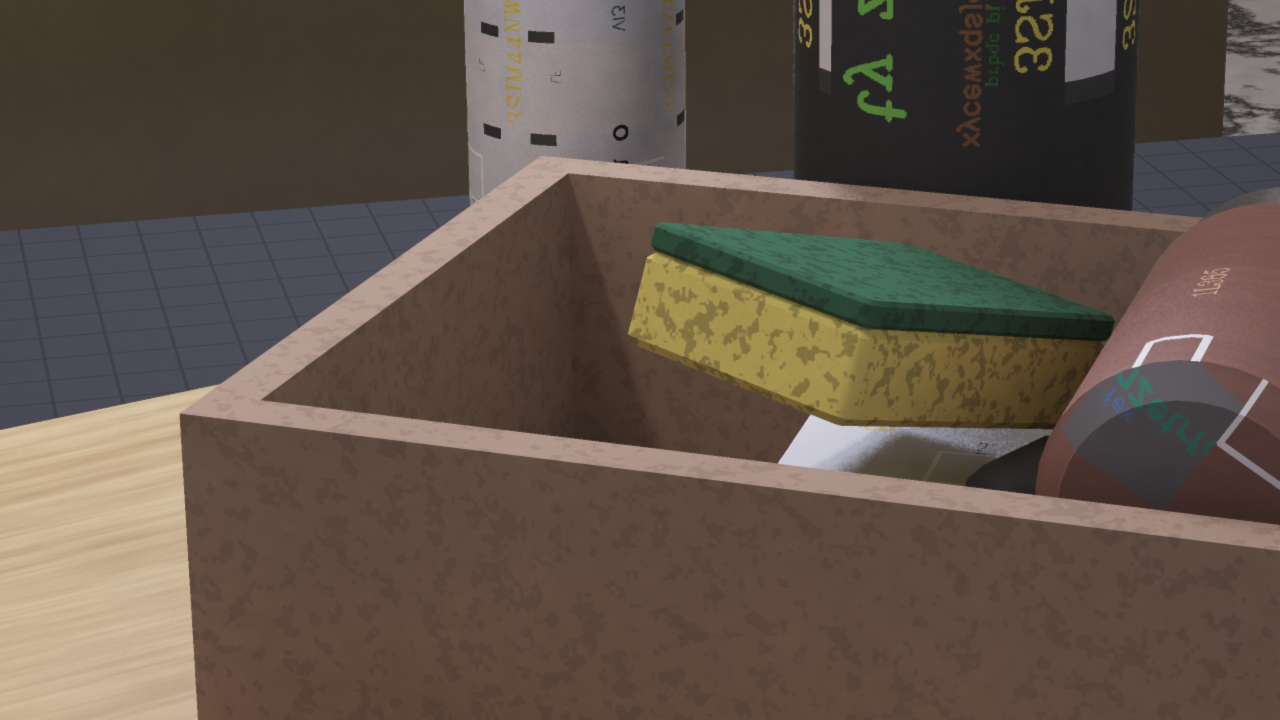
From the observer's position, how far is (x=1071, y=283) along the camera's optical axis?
0.852 meters

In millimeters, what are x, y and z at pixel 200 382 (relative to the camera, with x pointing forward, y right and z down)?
(968, -121, 6)

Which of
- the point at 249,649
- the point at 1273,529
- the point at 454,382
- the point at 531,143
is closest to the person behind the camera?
the point at 1273,529

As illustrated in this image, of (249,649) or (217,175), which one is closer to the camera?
(249,649)

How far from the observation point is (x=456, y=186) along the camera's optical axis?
1270mm

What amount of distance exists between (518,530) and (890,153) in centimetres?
20.5

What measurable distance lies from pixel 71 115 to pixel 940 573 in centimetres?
62.1

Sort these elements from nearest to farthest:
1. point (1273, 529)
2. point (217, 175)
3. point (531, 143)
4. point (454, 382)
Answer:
point (1273, 529) < point (454, 382) < point (531, 143) < point (217, 175)

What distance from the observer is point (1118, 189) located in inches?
35.16

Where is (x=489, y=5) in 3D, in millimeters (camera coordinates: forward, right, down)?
(955, -41, -96)

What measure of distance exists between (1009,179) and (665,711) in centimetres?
21.6

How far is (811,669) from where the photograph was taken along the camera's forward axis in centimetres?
69.6

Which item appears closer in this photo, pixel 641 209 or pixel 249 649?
pixel 249 649

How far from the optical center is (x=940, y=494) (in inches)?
26.81

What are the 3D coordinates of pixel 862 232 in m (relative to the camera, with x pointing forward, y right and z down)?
(0.867, 0.055, -0.031)

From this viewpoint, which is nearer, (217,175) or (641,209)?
(641,209)

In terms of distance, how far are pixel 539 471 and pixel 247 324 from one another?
0.326 meters

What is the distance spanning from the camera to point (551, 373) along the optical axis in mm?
894

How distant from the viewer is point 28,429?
934 millimetres

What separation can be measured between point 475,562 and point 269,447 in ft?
0.162

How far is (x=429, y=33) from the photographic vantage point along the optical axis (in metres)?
1.249

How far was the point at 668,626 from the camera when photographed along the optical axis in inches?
27.72

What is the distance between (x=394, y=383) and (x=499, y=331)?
0.062 m
